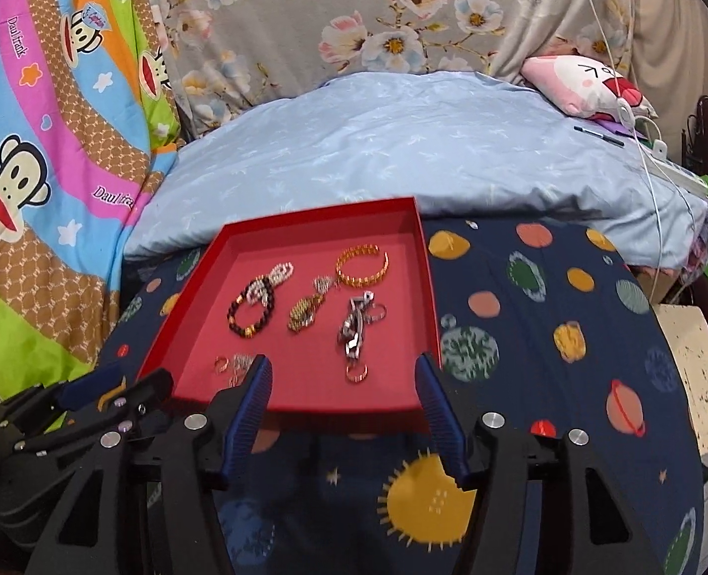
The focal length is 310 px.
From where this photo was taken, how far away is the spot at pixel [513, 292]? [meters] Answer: 0.266
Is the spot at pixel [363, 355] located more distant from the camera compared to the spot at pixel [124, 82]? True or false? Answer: False.
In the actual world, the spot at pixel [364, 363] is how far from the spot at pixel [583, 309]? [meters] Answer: 0.215
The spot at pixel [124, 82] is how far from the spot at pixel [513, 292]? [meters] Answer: 1.002
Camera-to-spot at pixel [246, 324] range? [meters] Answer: 0.299
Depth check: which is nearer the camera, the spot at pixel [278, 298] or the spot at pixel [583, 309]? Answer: spot at pixel [583, 309]
